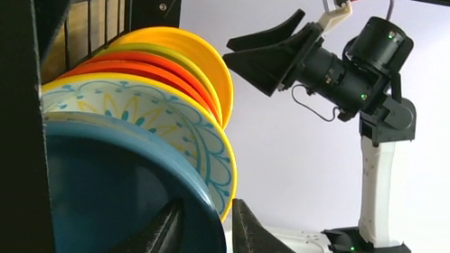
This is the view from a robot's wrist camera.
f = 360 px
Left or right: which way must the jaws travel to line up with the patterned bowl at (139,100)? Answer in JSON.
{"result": "left"}
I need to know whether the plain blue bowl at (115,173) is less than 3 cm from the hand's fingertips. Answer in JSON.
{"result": false}
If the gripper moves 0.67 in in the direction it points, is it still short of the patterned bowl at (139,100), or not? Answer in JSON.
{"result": true}
